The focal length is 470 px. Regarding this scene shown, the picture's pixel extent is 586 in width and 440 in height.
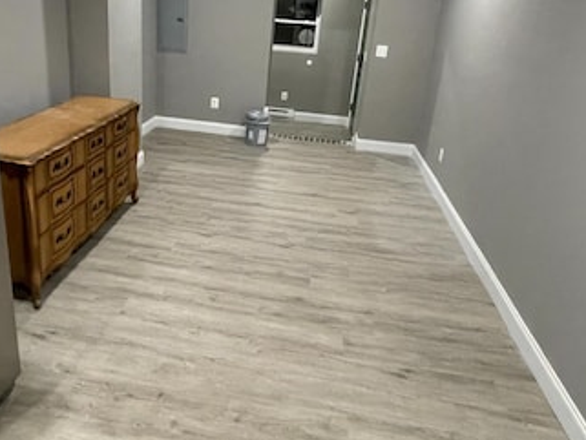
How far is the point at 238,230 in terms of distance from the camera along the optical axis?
3.48 meters

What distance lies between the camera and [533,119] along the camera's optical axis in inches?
108

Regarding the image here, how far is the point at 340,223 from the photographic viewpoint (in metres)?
3.81

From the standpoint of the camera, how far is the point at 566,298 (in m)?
2.31

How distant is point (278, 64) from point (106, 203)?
453 centimetres

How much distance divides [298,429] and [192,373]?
0.53 metres

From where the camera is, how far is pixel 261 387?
86.4 inches

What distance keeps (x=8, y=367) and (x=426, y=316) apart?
2.13 m

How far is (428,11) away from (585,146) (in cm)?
326

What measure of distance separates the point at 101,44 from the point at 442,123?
3.12m

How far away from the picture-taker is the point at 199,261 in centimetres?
303

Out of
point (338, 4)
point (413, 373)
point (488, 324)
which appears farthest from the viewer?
point (338, 4)

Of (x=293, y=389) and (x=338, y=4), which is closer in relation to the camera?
(x=293, y=389)

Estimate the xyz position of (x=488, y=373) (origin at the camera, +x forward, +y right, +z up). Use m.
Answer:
(2.49, 0.92, -0.71)

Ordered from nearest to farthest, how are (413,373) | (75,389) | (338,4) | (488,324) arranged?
1. (75,389)
2. (413,373)
3. (488,324)
4. (338,4)

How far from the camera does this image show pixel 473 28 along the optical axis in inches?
150

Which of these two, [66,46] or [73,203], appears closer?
[73,203]

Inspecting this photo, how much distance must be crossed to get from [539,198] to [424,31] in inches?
120

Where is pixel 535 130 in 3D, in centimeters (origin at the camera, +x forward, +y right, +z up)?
(270, 132, 52)

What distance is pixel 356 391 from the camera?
7.43ft

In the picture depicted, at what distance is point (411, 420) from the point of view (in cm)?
217

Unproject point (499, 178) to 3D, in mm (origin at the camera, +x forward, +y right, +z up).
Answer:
(3155, 1300, 303)
